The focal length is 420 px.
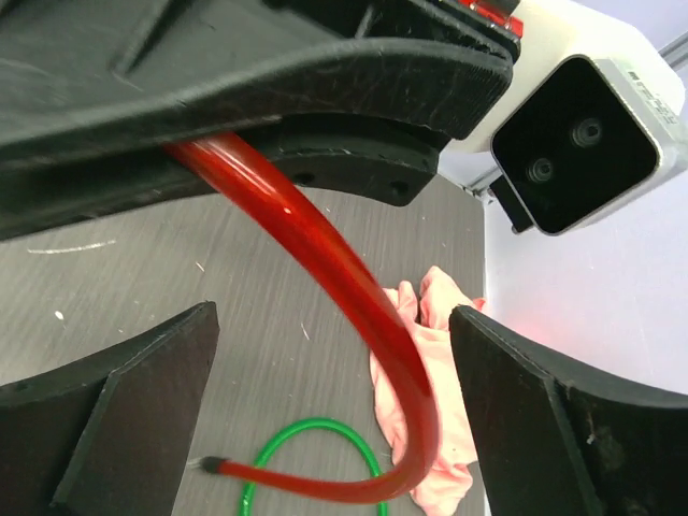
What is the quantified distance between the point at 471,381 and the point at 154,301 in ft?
1.362

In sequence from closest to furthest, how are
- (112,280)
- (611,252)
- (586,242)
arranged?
(112,280), (611,252), (586,242)

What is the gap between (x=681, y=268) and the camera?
1.739 ft

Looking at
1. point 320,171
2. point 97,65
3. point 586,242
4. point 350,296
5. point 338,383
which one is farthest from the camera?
point 586,242

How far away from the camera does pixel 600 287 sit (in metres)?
0.611

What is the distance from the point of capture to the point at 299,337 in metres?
0.541

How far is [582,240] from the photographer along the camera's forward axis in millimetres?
671

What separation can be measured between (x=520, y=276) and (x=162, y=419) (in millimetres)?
737

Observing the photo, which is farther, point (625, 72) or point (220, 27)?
point (625, 72)

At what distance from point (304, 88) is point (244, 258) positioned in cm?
46.7

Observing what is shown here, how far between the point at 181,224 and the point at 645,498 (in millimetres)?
520

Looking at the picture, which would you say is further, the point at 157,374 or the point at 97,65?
the point at 157,374

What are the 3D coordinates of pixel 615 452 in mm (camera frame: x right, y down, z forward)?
(41, 28, 61)

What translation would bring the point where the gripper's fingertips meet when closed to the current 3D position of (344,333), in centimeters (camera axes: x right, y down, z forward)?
(1.1, 7.9, 43.0)

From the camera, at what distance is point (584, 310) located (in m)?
0.617

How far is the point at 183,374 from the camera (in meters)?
0.118

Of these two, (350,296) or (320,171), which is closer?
(350,296)

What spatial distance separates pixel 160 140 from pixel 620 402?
92 millimetres

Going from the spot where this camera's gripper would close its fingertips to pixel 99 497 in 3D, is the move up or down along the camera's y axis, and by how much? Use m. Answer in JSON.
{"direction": "down", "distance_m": 0.026}

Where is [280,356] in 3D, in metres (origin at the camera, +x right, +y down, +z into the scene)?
(-0.071, 0.114, 0.515)

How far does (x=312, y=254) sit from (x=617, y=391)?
0.209ft

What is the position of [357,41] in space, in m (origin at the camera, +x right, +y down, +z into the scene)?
(0.004, -0.047, 0.089)

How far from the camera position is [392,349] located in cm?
10.8

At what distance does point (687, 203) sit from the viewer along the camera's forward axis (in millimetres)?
557

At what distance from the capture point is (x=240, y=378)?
1.574 feet

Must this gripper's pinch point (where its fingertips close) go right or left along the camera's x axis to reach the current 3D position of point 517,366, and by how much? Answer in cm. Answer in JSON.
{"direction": "right", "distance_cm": 4.2}

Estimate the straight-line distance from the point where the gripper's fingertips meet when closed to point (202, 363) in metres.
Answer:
0.046
